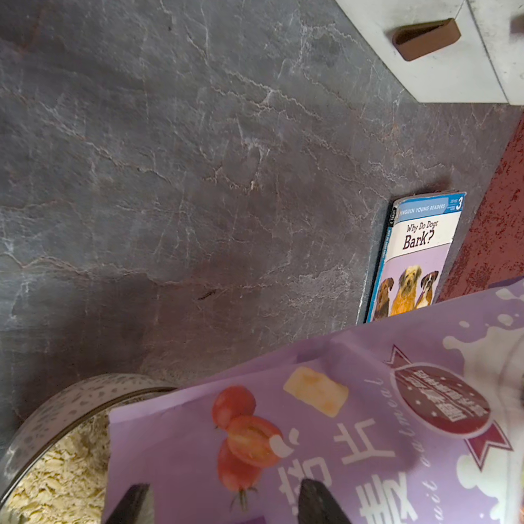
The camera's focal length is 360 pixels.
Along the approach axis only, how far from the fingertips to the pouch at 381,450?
Close to 2.8 cm.
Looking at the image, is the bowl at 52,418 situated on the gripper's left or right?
Left!
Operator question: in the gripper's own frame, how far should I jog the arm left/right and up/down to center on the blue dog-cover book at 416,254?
The gripper should go 23.6 cm to the right and 6.4 cm down.
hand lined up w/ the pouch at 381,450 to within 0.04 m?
no
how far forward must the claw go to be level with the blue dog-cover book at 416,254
Approximately 35.4 cm.
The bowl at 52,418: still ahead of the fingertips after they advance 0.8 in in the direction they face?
yes
